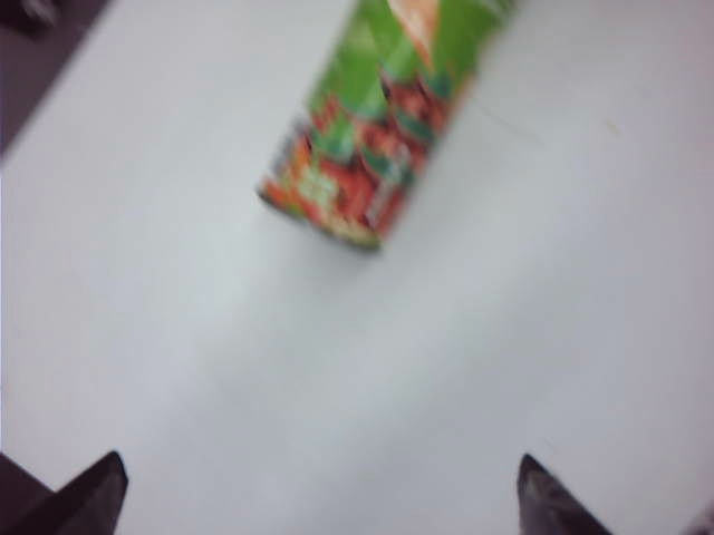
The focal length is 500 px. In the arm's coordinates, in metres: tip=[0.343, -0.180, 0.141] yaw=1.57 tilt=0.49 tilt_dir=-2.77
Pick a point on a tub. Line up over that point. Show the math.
Tub: pixel (378, 124)
Going straight down, the gripper lands at: (413, 324)
Offset right in the image ≈ -0.010 m
Offset up in the image ≈ 0.092 m
Image right, in the arm's axes = (cos(yaw), sin(yaw)) = (cos(1.57), sin(1.57)) = (0.001, 1.000)
Image up, in the arm's axes = (-sin(yaw), cos(yaw)) = (-1.000, 0.001)
Move = offset right · image right + offset up · image up = -0.010 · (0.001, 1.000) + 0.092 · (-1.000, 0.001) = (-0.092, -0.010) m
New position = tip + move = (0.343, -0.180) + (-0.092, -0.010) = (0.251, -0.190) m
Length of the move = √((-0.092)² + (-0.010)²) = 0.093 m
Lined up before the move (within 0.02 m)? 0.093 ≥ 0.02, so no
